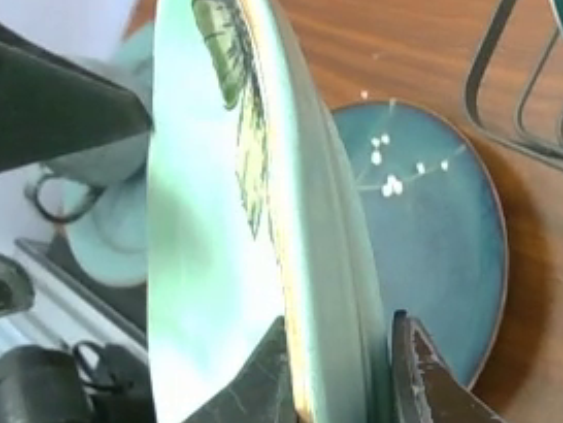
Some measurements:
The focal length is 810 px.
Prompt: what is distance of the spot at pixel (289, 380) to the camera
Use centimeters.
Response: Approx. 10.7 cm

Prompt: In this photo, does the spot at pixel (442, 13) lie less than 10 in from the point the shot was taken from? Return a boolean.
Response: False

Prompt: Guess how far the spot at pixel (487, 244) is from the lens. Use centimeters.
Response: Approx. 40.5 cm

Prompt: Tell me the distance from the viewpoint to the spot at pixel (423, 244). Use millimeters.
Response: Approx. 439 mm

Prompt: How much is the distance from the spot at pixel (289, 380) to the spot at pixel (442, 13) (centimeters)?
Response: Approx. 43.1 cm

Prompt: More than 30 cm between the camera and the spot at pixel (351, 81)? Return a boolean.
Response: True

